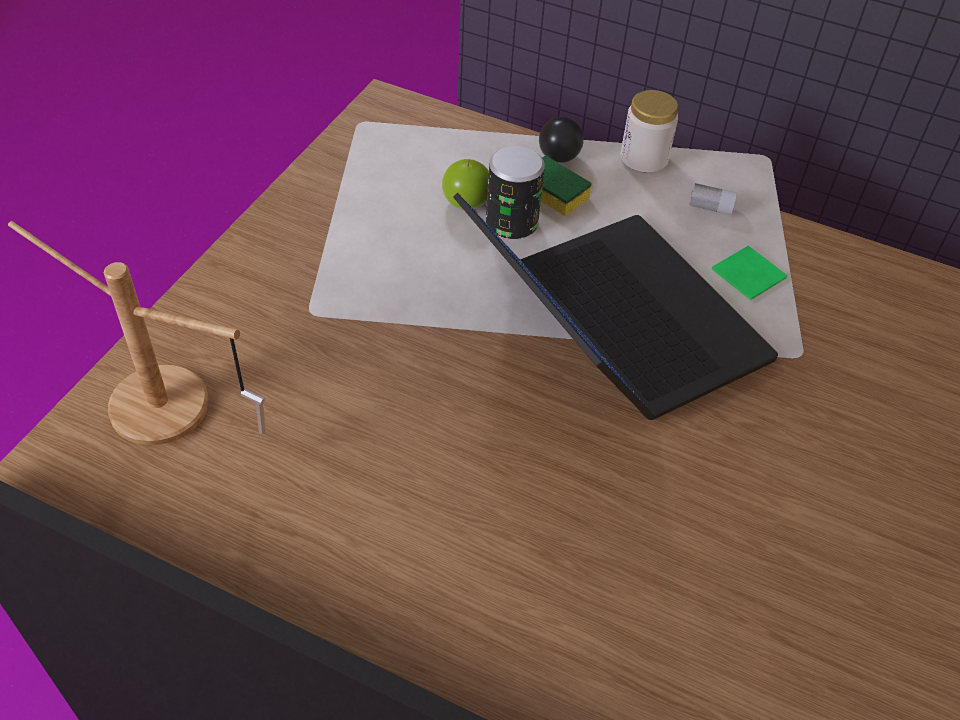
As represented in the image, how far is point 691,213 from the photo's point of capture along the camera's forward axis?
146.4 cm

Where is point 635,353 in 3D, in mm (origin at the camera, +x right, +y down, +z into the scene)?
(194, -8, 1267)

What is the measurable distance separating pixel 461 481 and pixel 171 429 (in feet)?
1.105

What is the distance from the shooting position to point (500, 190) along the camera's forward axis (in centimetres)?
134.8

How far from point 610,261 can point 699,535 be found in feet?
1.378

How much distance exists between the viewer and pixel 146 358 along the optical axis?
3.660 ft

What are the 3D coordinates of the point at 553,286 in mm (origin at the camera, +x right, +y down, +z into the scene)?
(97, -97, 1337)

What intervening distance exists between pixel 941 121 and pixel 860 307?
484 millimetres

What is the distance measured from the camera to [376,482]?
1143mm

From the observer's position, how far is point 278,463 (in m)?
1.154

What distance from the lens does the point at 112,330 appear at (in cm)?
219.4

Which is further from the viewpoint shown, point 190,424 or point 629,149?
point 629,149

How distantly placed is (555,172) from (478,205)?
0.426 feet

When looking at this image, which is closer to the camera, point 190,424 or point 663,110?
point 190,424

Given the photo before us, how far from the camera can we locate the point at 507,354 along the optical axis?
1.275 metres

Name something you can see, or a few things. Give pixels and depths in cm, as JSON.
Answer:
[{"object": "ball", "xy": [561, 139], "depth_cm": 147.6}, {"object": "tile", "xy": [749, 272], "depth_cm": 138.2}]

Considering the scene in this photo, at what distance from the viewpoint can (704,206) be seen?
57.29 inches

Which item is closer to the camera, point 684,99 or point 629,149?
point 629,149
